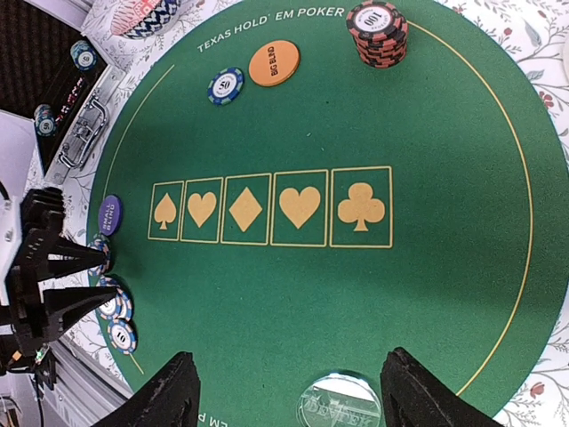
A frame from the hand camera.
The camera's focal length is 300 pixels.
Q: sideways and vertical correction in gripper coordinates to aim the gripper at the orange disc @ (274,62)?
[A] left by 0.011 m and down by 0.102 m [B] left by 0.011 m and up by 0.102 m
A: B
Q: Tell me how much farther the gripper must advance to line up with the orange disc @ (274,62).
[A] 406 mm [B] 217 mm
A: B
